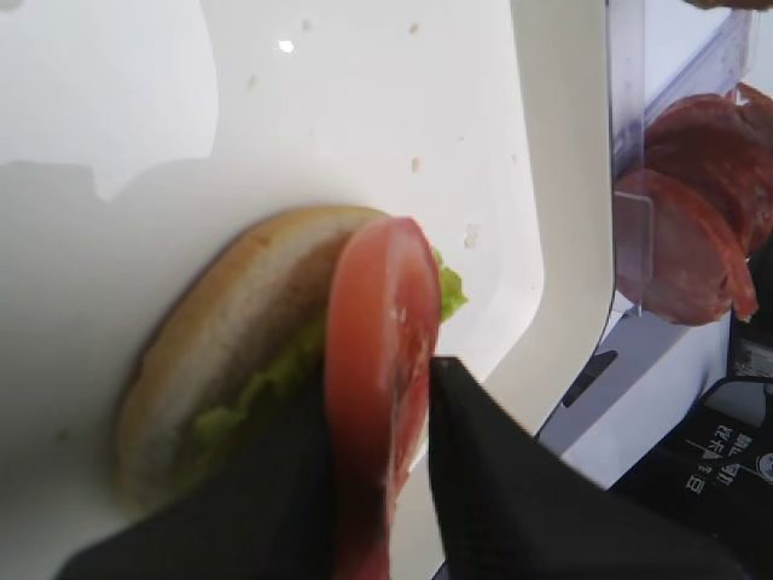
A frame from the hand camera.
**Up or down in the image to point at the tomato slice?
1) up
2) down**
1)

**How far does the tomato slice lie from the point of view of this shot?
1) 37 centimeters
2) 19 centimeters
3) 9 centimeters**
3)

